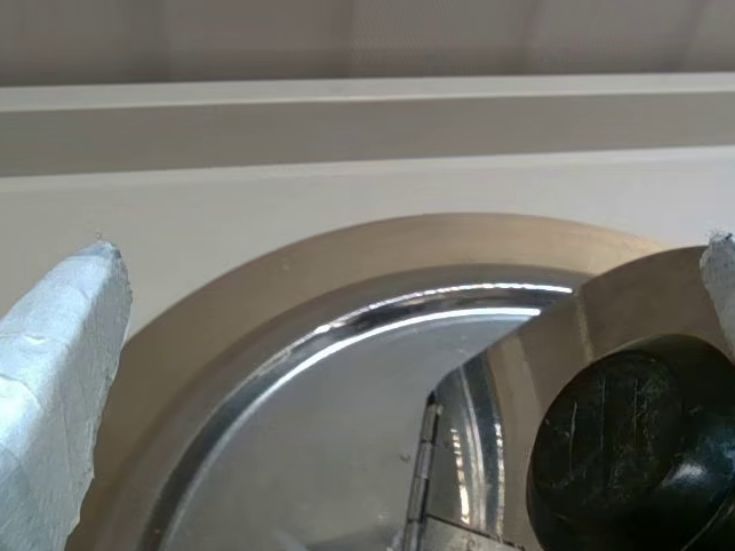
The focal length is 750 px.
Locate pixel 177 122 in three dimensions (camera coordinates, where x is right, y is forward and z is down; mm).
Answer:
(-73, 288, -59)

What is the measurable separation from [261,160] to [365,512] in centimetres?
16.0

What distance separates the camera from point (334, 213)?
0.28m

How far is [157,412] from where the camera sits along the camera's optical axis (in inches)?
7.66

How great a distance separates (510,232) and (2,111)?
19.0 cm

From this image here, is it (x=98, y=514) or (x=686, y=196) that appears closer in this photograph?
(x=98, y=514)

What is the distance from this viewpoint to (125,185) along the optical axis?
278 millimetres

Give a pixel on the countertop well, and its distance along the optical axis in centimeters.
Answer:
(258, 274), 23.2 centimeters

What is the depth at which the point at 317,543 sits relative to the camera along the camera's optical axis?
0.582ft

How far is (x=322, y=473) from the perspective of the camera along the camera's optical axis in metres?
0.19

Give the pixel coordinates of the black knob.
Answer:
[640,457]

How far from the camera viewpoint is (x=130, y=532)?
169 mm

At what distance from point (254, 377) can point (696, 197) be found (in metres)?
0.20

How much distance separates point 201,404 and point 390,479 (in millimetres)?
54

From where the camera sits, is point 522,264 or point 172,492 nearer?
point 172,492

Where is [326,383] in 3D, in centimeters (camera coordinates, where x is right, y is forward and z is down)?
(-1.2, 21.0, 3.1)

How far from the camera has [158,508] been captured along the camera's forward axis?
0.17 metres

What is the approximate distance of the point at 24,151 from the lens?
28.1cm

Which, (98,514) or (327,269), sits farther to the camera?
(327,269)
